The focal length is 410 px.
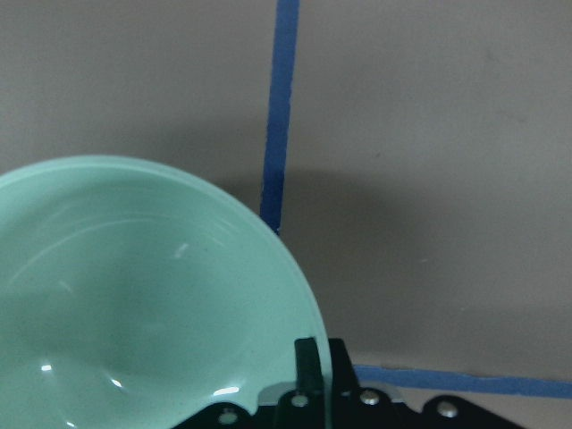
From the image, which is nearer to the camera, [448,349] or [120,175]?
[120,175]

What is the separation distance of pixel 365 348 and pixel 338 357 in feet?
0.204

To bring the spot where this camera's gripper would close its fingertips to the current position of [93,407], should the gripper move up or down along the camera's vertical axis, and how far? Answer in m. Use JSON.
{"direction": "down", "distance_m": 0.027}

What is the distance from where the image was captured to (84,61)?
7.10 inches

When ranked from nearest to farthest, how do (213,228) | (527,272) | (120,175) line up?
1. (120,175)
2. (213,228)
3. (527,272)

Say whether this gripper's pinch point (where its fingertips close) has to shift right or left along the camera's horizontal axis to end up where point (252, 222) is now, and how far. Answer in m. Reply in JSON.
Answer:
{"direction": "left", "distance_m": 0.027}

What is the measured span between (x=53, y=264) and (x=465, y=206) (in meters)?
0.181

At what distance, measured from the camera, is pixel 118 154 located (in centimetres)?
18.6

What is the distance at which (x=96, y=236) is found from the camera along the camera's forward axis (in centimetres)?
17.2

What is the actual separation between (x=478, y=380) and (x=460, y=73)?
0.475 feet

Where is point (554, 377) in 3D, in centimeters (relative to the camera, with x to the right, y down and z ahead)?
(13.0, 7.9, 20.1)

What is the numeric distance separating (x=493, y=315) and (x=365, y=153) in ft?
0.325

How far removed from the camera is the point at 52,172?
0.451 ft

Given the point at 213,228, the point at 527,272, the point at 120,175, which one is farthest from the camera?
the point at 527,272

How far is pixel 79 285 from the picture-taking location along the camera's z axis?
17.8cm

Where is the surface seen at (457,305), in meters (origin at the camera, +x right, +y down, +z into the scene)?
(0.080, 0.042, 0.196)

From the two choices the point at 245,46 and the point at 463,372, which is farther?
the point at 463,372

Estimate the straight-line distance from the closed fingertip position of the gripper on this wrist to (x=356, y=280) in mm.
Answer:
48

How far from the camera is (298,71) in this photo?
181 millimetres

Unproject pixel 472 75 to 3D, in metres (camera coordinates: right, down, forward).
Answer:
(0.081, -0.062, 0.182)

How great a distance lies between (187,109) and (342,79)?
0.070 meters

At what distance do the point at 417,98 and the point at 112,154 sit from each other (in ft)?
0.454

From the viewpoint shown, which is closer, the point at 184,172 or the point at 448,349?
the point at 184,172

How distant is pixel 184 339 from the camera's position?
0.187 metres

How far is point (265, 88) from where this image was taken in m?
0.182

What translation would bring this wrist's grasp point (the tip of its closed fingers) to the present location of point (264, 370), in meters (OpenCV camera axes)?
(-0.023, 0.009, 0.019)

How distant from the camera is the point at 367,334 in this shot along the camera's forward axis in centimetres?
19.8
